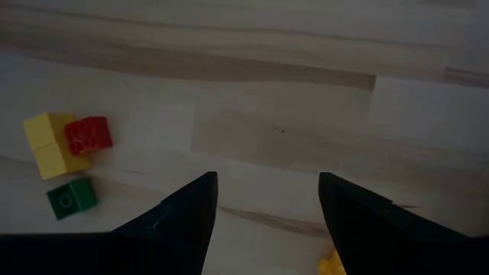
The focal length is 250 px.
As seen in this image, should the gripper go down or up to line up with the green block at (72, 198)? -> down
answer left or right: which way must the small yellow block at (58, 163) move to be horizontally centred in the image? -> right
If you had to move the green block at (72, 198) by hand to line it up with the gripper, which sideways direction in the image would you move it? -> right
